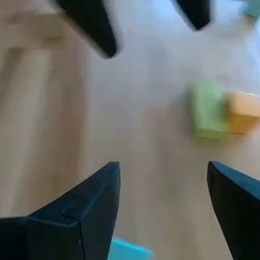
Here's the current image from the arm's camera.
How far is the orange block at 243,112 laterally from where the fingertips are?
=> 7.7 centimetres right
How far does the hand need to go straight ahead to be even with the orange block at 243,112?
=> approximately 10.4 centimetres
